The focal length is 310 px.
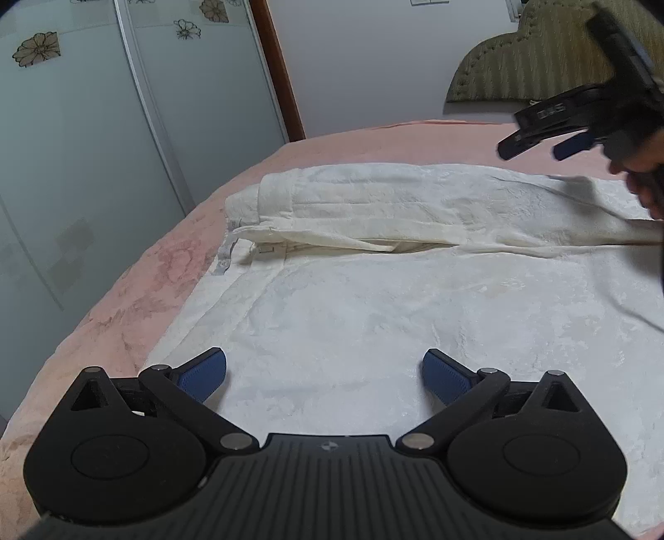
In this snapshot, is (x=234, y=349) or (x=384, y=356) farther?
(x=234, y=349)

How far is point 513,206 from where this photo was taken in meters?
0.21

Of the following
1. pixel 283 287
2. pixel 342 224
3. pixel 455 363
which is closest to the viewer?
pixel 455 363

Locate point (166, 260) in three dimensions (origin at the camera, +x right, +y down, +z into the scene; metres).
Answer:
(-0.189, -0.023, 0.322)

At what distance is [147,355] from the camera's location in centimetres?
19.9

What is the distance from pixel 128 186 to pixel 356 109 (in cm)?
112.8

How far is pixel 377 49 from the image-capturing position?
3.667 ft

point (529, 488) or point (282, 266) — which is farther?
point (282, 266)

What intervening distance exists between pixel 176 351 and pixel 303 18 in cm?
160.9

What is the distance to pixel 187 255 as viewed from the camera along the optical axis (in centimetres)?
31.7

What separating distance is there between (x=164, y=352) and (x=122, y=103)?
0.79m

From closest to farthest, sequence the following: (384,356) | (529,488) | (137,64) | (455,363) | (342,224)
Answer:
(529,488), (455,363), (384,356), (342,224), (137,64)

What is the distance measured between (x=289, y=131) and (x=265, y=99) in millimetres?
243

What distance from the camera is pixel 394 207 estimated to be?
9.71 inches

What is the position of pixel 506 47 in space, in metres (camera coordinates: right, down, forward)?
(0.763, -0.999, 0.872)

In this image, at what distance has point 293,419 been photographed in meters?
0.14

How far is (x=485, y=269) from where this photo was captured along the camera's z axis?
188 mm

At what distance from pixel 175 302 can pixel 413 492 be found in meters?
0.26

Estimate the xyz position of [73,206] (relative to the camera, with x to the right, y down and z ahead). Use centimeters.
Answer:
(-58.3, -16.7, 50.6)

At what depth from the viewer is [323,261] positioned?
0.787 ft

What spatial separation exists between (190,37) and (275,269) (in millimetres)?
1111

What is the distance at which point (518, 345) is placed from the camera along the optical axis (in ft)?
0.45

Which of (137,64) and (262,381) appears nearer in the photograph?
(262,381)
